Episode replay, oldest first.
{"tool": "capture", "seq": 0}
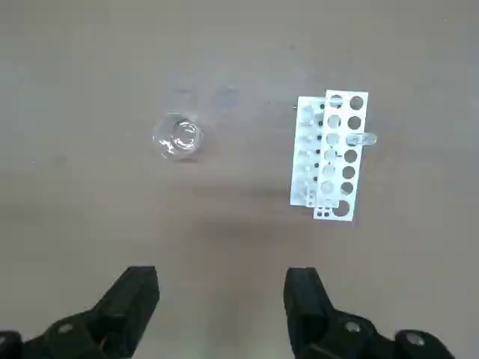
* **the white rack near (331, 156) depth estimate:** 490 mm.
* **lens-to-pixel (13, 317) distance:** 647 mm.
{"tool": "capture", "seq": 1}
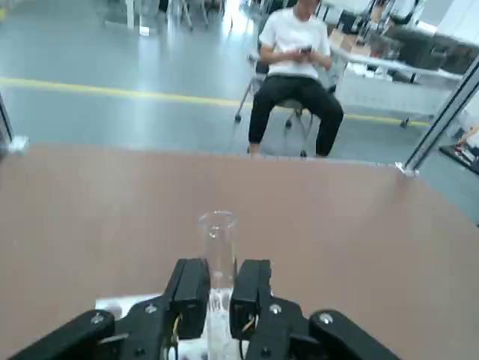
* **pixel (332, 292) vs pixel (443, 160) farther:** Pixel (443, 160).
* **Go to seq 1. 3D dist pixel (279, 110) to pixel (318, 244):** 2523 mm.
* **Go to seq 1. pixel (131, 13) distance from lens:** 4042 mm.
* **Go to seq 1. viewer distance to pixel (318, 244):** 615 mm.
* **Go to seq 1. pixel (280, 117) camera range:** 2837 mm.
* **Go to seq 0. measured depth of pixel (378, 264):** 627 mm.
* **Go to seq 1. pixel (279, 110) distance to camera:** 2971 mm.
